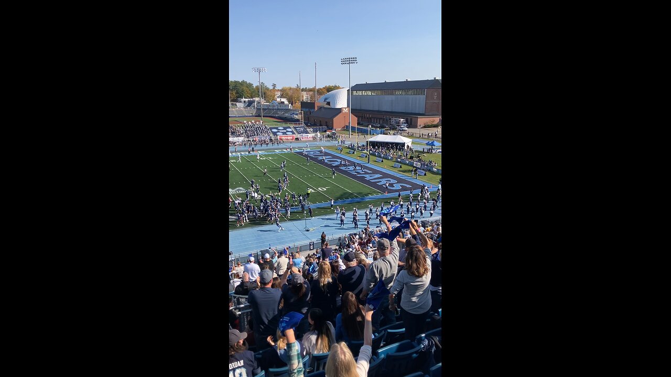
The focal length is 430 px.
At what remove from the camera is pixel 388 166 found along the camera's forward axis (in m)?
24.7

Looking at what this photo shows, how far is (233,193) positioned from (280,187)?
81.1 inches

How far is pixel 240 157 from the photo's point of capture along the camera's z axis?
2736cm

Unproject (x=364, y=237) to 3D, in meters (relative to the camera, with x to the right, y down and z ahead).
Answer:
(0.67, 1.16, 10.18)

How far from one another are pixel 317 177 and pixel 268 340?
1884cm

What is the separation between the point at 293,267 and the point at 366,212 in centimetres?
1009

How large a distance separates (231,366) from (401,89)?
149ft

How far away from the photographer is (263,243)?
12945 mm

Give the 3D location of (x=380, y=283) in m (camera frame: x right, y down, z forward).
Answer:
(0.37, 0.77, 3.53)

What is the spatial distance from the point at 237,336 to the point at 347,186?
1721 cm

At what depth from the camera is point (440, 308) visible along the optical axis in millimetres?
3590

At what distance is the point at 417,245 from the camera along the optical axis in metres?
3.46

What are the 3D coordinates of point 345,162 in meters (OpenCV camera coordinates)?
(0.58, -1.56, 26.00)

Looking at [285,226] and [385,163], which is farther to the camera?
[385,163]

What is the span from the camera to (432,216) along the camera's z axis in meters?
15.1

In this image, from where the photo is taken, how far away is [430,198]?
58.4 feet

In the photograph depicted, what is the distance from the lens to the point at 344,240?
10828mm

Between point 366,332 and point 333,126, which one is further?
point 333,126

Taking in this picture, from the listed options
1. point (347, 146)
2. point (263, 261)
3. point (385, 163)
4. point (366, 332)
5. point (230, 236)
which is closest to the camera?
point (366, 332)

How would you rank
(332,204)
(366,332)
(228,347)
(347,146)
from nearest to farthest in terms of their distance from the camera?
(228,347)
(366,332)
(332,204)
(347,146)

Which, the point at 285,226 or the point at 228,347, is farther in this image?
the point at 285,226

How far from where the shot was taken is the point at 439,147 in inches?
1243

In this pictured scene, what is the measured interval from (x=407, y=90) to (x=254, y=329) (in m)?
44.3
